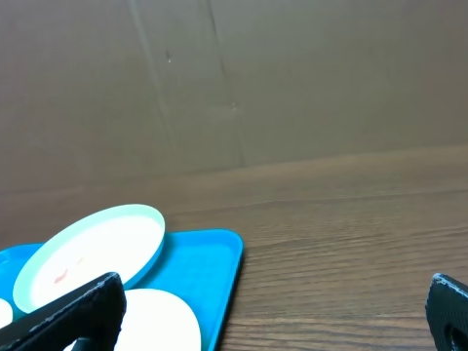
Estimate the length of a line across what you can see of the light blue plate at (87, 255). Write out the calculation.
True size ≈ 18.2 cm
Edges: (19, 274), (164, 231)
Size in the image = sqrt((164 - 19)^2 + (274 - 231)^2) = 151 px
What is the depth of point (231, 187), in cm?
58.4
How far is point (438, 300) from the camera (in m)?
0.089
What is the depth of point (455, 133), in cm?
57.5
